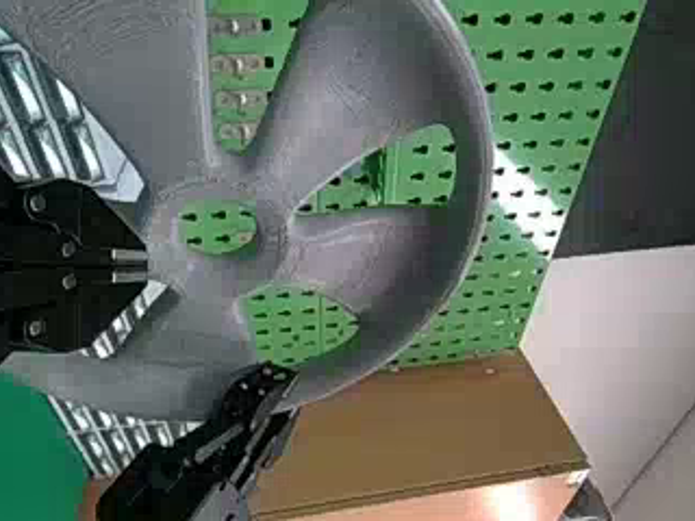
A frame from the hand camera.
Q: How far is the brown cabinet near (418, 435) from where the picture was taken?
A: 1037 mm
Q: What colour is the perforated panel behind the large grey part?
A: The perforated panel is green.
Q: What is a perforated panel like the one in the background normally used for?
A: It is normally used for hanging tools and other items on hooks or holders.
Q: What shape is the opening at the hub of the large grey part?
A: The opening at the hub is rounded, roughly oval as seen here.
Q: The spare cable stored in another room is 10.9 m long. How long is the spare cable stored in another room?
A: The spare cable is 10.9 m long.
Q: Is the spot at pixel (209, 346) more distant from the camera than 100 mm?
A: yes
